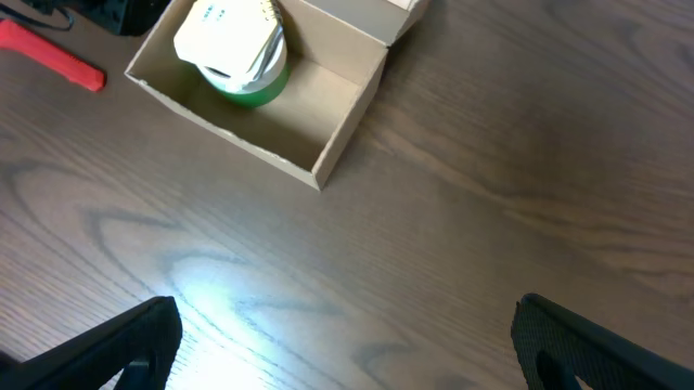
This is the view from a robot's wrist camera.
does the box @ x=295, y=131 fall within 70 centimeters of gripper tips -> yep
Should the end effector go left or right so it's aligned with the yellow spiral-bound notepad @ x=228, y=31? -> left
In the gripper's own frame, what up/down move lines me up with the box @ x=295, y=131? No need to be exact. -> down by 3 centimeters
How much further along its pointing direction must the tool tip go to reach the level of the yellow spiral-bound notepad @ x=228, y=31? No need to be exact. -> 27 centimeters
